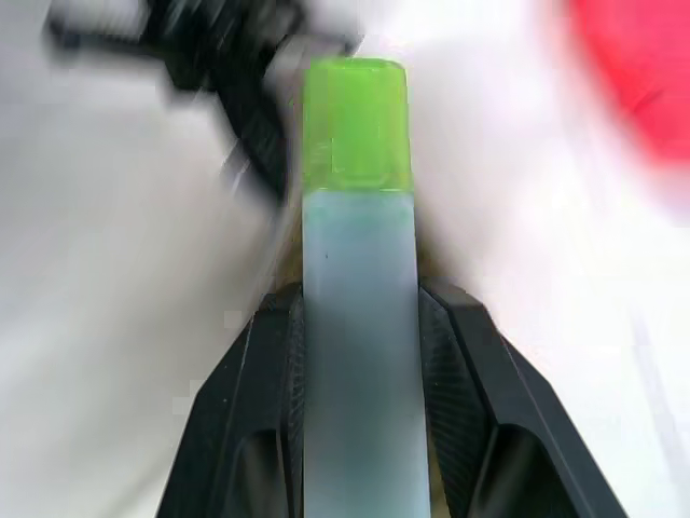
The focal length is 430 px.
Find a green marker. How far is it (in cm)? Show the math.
Position in the image: (364, 432)
Edge pixels: (304, 288), (416, 287)
Apparent span = sqrt((416 - 304)**2 + (288 - 287)**2) = 112 px
Real span ~ 2.3 cm
Distance = focal length * real span / apparent span = 430 * 2.3 / 112 = 8.8 cm
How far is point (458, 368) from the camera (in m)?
0.066
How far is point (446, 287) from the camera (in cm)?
8.8
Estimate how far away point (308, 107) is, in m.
0.098
